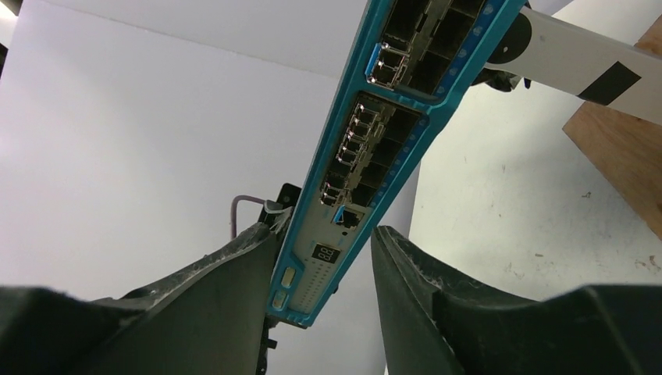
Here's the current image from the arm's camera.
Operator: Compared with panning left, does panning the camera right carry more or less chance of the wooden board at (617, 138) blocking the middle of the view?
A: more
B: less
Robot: A
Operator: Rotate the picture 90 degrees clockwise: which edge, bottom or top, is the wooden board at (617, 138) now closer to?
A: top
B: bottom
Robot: B
